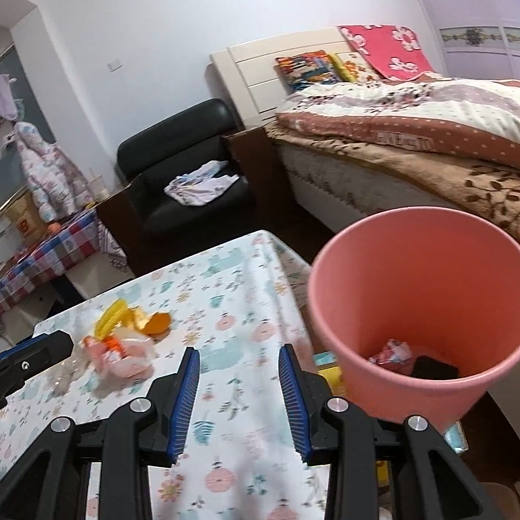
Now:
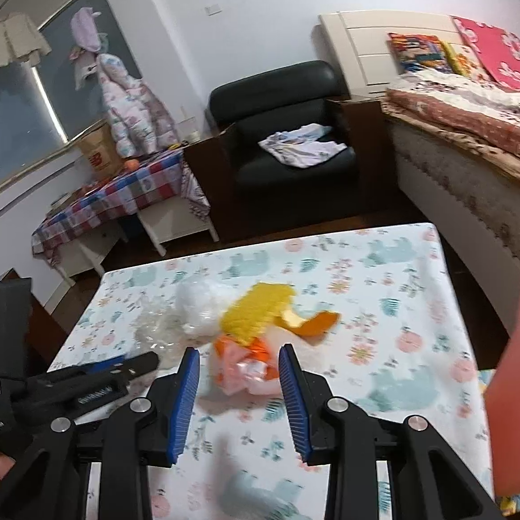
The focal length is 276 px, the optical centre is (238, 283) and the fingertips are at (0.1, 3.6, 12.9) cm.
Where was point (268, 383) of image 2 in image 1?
[123, 366]
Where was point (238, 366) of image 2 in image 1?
[102, 357]
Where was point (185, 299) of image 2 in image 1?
[78, 325]
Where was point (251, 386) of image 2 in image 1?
[112, 369]
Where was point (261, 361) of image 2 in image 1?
[116, 351]
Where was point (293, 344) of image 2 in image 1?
[141, 340]
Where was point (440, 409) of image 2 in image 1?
[243, 364]
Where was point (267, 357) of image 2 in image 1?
[119, 348]
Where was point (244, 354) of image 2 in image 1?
[104, 348]
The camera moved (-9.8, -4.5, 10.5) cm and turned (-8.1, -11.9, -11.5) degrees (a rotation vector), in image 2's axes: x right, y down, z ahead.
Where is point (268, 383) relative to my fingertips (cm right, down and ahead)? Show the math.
Match in image 1: (123, 366)
Lens distortion: too large to triangulate
Depth by eye ≈ 18.9 cm
Right of the camera ≈ 2.2 cm
Down from the camera ≈ 7.3 cm
From the fingertips = (right, down, depth) - fingertips = (2.2, 7.3, 18.9) - (0.1, 3.6, 12.9) = (2.1, 3.7, 6.0) cm
Between the fingers? no
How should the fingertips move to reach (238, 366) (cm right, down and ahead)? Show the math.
Match in image 1: (102, 357)
Lens distortion: too large to triangulate
Depth by eye ≈ 19.0 cm
Right of the camera ≈ 0.0 cm
Down from the camera ≈ 6.0 cm
From the fingertips = (right, down, depth) - fingertips = (0.0, 6.0, 19.0) - (0.1, 3.6, 12.9) = (-0.1, 2.4, 6.1) cm
Between the fingers? no
